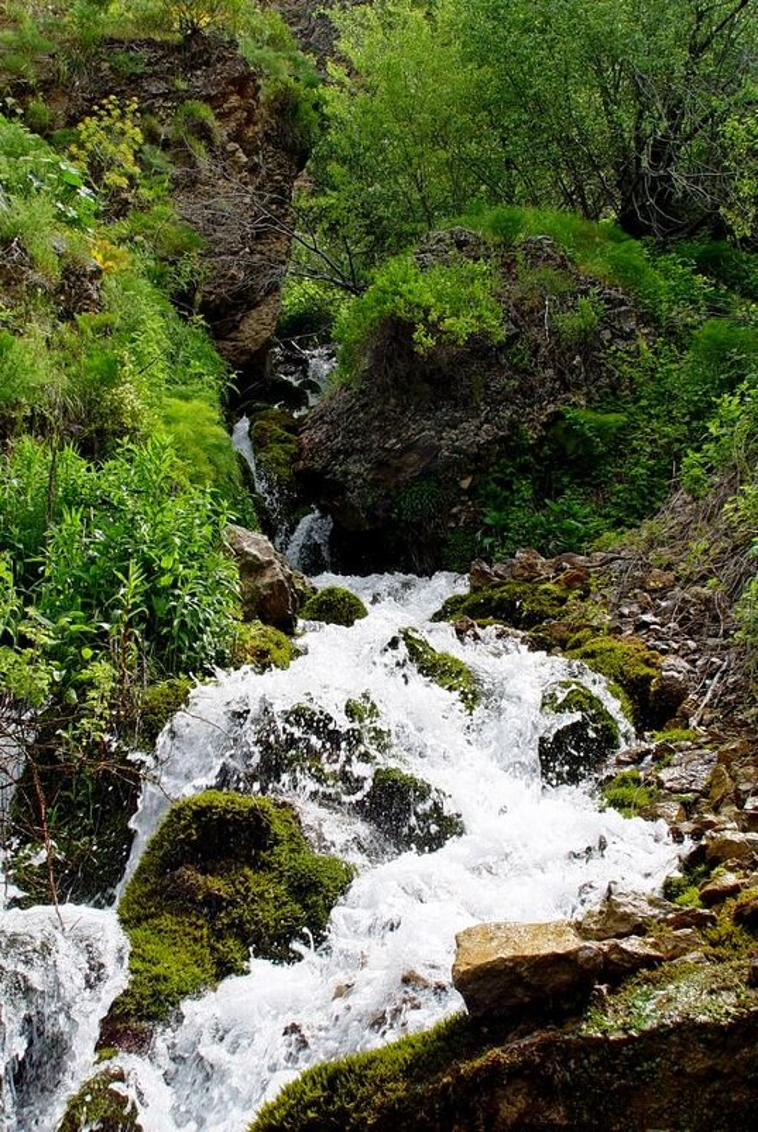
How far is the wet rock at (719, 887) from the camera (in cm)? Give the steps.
Edge pixels: (699, 900), (744, 877)
Actual span: about 18.7 cm
Span in the image = sqrt((744 - 699)^2 + (900 - 877)^2) = 51 px
Focal length: about 820 px
Distance = focal length * actual span / span in the image = 820 * 18.7 / 51 = 300.7 cm
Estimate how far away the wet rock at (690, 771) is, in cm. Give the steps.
Edge pixels: (658, 773), (711, 773)
Actual span: about 29.4 cm
Span in the image = 711 - 658 = 53 px
Distance = focal length * actual span / span in the image = 820 * 29.4 / 53 = 454.9 cm
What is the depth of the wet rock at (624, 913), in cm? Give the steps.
Edge pixels: (575, 921), (673, 909)
Actual span: about 35.7 cm
Span in the image = sqrt((673 - 575)^2 + (921 - 909)^2) = 99 px
Distance = focal length * actual span / span in the image = 820 * 35.7 / 99 = 295.7 cm
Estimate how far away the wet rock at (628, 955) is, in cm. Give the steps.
Edge pixels: (602, 966), (663, 954)
Actual span: about 19.9 cm
Span in the image = sqrt((663 - 602)^2 + (966 - 954)^2) = 62 px
Distance = focal length * actual span / span in the image = 820 * 19.9 / 62 = 263.2 cm
